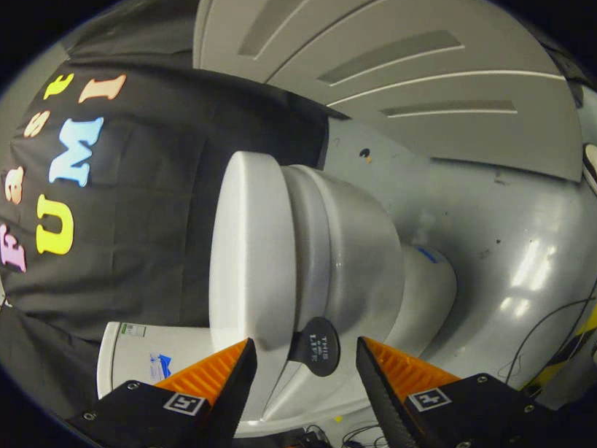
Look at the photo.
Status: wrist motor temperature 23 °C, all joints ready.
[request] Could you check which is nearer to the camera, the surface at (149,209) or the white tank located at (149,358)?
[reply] the white tank located at (149,358)
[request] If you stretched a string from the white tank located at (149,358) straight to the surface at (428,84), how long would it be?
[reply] approximately 76.9 centimetres
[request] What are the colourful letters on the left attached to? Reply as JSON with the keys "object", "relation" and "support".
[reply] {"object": "colourful letters", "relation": "on", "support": "black cloth"}
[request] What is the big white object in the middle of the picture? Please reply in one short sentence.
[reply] It is a white toilet with its lid closed.
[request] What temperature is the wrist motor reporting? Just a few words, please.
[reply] 23 °C
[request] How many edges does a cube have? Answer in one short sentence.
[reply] A cube has 12 edges.
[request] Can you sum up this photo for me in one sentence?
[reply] A fisheye view turned on its side shows a gripper with orange and black fingers in front of a white toilet, with a black cloth bearing colourful letters behind it and a grey panel nearby.
